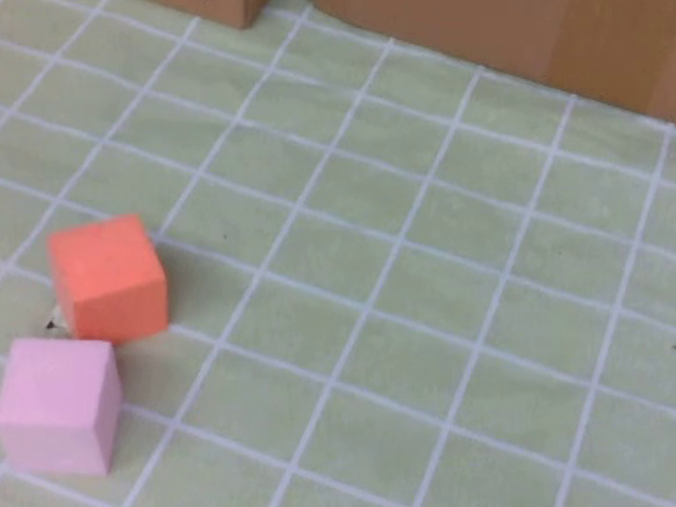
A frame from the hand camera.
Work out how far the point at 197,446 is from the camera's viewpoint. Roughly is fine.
approx. 0.40m
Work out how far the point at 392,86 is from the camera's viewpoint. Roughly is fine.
approx. 0.54m
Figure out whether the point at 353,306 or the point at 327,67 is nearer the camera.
the point at 353,306
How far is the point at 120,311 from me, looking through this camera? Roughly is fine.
approx. 0.41m
